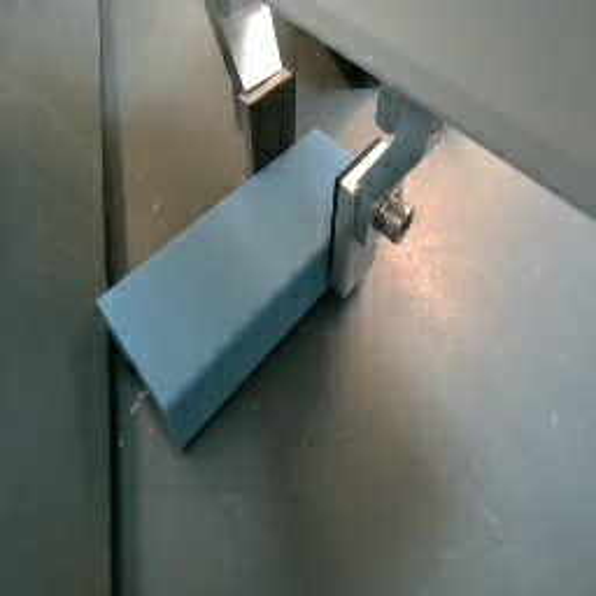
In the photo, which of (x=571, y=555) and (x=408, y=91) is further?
(x=571, y=555)

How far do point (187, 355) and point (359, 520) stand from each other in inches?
2.46

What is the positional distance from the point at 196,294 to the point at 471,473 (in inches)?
3.82

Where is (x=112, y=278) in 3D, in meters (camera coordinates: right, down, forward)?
(-0.070, -0.006, 0.142)

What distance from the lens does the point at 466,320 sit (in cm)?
14.3

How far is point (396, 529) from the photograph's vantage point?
0.11m

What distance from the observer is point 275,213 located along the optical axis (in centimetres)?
12.7

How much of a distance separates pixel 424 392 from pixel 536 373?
0.04 m

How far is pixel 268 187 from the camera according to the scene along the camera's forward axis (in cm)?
13.3

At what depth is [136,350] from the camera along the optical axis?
10.2 cm

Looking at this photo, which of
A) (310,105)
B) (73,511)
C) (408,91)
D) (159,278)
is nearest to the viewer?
(408,91)

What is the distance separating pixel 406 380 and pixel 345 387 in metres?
0.02

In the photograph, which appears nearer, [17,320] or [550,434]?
[17,320]

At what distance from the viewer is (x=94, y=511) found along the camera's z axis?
0.09 m

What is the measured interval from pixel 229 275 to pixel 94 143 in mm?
93

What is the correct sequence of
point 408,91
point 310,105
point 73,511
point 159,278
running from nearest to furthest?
point 408,91 < point 73,511 < point 159,278 < point 310,105

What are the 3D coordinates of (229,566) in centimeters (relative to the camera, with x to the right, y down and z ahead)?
(-1.7, 5.6, 10.1)

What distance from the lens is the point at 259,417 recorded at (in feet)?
0.40

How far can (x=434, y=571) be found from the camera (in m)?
0.10

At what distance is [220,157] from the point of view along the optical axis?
0.588 feet

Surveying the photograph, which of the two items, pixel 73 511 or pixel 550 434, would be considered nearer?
pixel 73 511

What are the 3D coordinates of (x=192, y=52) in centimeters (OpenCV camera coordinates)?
(-6.1, -11.4, 22.3)

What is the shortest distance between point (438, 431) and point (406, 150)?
0.230ft
